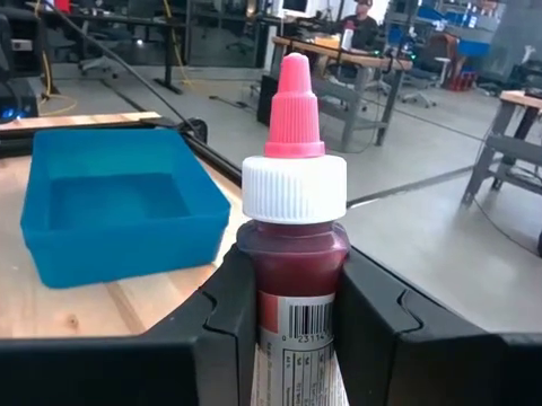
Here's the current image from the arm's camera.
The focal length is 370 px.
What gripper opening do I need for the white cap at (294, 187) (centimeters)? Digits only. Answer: 1.5
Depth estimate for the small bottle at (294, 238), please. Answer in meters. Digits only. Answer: 0.088
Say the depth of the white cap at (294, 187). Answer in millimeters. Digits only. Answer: 84
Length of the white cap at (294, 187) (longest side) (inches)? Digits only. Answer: 1.0
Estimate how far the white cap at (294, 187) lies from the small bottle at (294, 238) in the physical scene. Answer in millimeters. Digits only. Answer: 12
